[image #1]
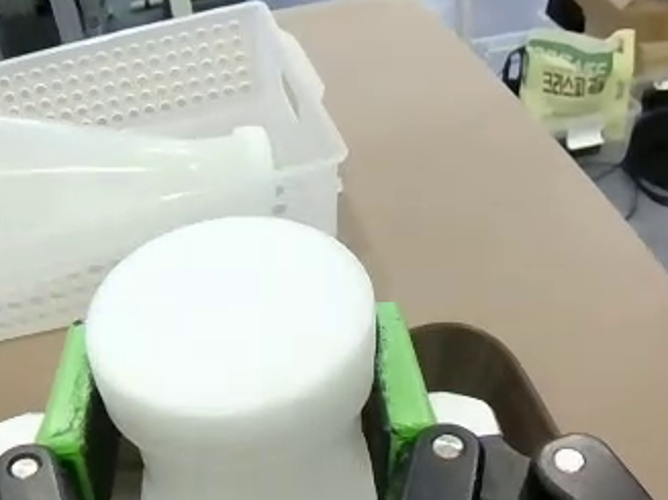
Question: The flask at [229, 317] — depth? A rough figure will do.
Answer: 122 mm

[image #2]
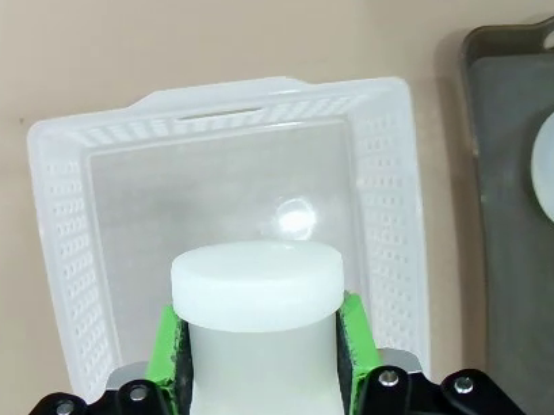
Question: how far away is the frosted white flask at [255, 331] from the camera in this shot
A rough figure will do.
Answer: 124 mm

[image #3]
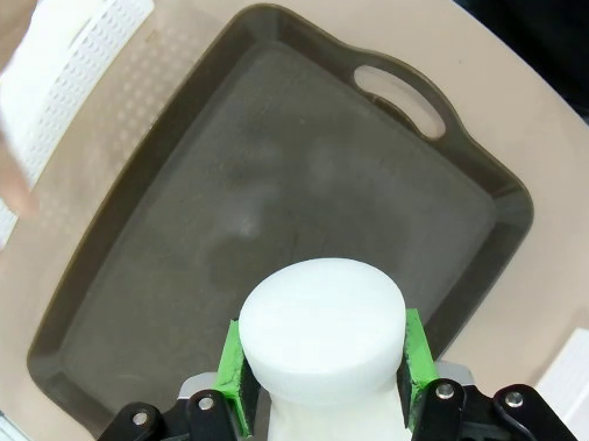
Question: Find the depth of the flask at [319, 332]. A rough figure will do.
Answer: 118 mm

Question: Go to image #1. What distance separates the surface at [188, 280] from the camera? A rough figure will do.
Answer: 129 mm

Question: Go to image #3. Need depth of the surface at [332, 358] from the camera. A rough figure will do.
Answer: 110 mm

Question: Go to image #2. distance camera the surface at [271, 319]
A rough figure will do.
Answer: 124 mm

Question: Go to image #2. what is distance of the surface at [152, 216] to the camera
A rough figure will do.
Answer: 323 mm

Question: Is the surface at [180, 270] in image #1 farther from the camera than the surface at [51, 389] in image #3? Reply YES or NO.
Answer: NO

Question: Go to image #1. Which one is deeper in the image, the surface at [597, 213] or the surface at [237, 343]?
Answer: The surface at [597, 213]

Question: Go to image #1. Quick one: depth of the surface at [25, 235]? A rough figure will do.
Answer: 320 mm

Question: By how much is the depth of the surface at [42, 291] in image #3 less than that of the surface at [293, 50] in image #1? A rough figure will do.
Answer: 86 mm

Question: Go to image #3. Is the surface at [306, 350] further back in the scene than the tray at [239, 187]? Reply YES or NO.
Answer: NO

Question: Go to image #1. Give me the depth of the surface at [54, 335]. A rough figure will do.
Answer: 365 mm

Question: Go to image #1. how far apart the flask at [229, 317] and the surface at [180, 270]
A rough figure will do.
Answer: 15 mm

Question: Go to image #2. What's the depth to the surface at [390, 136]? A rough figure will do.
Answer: 285 mm

